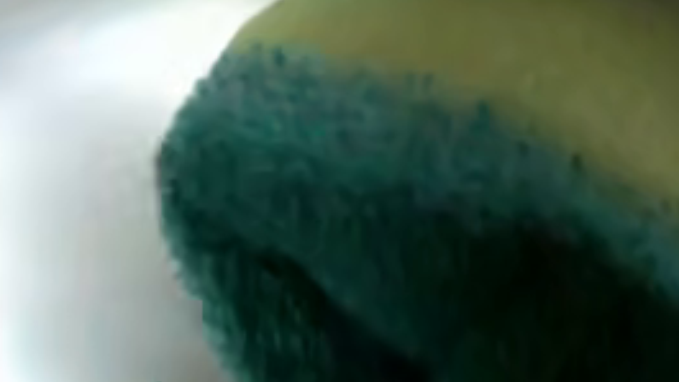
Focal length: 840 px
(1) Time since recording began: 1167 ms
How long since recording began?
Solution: 1167 ms
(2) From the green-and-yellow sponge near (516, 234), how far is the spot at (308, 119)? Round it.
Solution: Going straight from the green-and-yellow sponge near (516, 234) to the spot at (308, 119) covers 2cm.
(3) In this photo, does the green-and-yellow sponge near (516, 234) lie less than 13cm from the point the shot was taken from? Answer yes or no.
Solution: Yes
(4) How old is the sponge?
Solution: Can't tell from the photo.
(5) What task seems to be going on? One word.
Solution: Unclear
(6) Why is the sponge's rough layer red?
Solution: It's dark green, not red.
